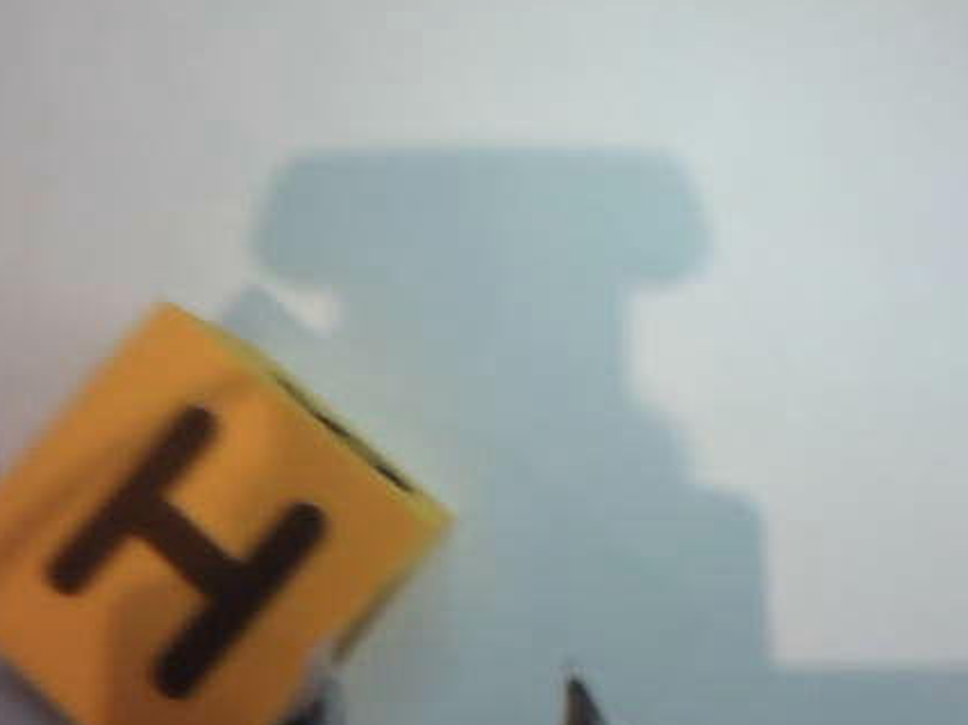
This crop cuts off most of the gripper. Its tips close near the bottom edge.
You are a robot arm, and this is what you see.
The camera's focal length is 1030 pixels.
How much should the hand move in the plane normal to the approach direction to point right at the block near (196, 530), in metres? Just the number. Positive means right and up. -0.040, -0.020
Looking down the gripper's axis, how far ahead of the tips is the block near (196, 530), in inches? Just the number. 1.7
